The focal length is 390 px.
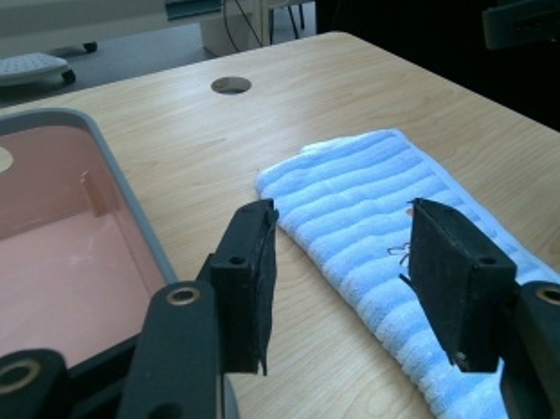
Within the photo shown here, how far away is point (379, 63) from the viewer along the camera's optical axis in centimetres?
53.9

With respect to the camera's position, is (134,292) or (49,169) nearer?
(134,292)

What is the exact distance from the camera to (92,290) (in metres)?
0.266

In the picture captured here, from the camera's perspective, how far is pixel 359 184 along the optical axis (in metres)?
0.320

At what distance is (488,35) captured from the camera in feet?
0.765

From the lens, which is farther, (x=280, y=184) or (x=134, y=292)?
(x=280, y=184)

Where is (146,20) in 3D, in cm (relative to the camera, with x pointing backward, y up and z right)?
(-135.7, 64.7, -45.3)

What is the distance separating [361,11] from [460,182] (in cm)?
122.1

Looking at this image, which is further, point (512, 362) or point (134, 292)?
point (134, 292)

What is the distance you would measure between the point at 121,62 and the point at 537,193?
1.949 meters

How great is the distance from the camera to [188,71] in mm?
519

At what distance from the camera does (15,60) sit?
5.383ft

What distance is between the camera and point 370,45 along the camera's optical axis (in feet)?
1.928

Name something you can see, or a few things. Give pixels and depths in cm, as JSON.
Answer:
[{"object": "tub wall", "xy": [137, 216], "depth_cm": 19.2}, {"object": "towel", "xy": [371, 209], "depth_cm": 29.7}]

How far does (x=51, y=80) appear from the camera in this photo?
1.722 metres

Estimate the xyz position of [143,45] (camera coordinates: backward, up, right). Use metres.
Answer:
(-2.015, 0.831, -0.690)

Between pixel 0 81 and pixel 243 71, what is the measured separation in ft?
5.019

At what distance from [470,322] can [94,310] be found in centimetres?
24.3
